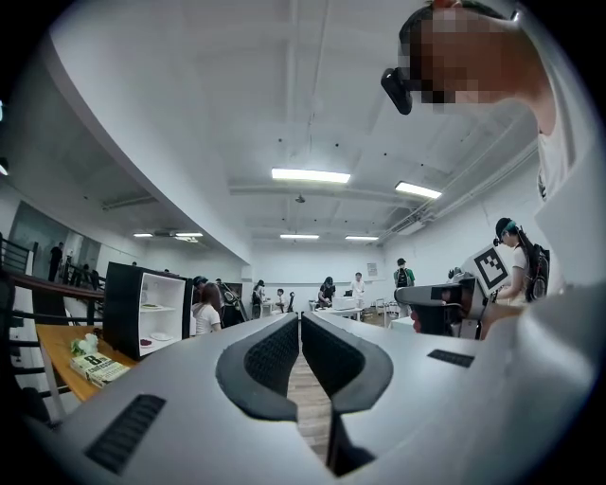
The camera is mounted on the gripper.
1. Which one is closer up, point [364, 168] or point [215, 154]?
A: point [215, 154] B: point [364, 168]
A
2. From the camera's point of view, which is nearer: point [349, 217] or point [195, 164]?
A: point [195, 164] B: point [349, 217]
A
3. In three-dimensional space, how far apart are point [215, 154] and point [195, 164]?
A: 0.70 m B: 1.08 m
A
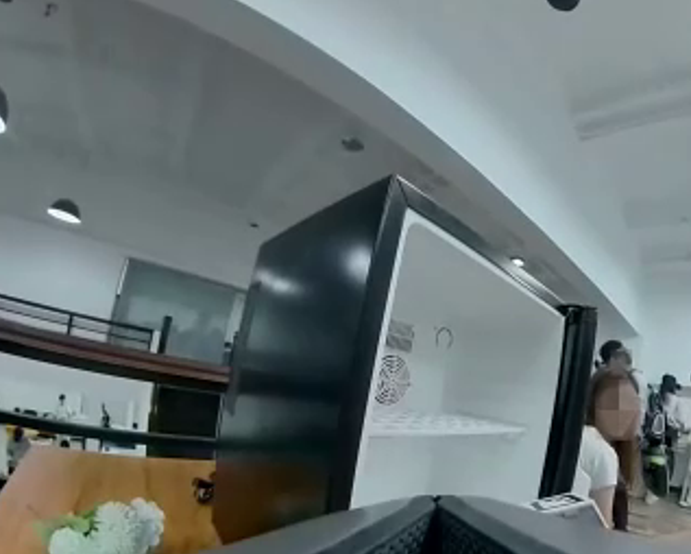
4. Which one is closer up, point [253, 188] or point [652, 182]?
A: point [253, 188] B: point [652, 182]
B
5. From the camera's point of view, which is nearer: point [210, 101] or point [637, 112]?
A: point [210, 101] B: point [637, 112]
B
6. In three-dimensional space, how far apart are point [253, 188] and point [229, 75]?
A: 4.31 m B: 2.71 m C: 1.70 m D: 6.87 m
C
